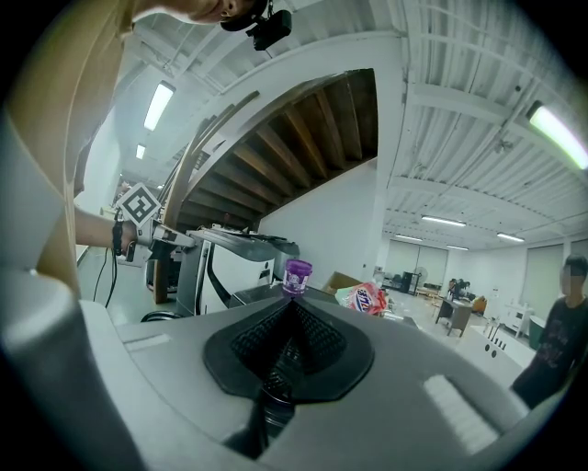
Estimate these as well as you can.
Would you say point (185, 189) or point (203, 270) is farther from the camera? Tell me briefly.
Looks like point (185, 189).
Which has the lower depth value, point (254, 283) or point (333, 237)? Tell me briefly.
Point (254, 283).
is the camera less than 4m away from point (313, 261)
yes
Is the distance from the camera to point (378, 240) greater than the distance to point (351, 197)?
yes
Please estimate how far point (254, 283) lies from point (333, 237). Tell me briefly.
About 1.25m apart.
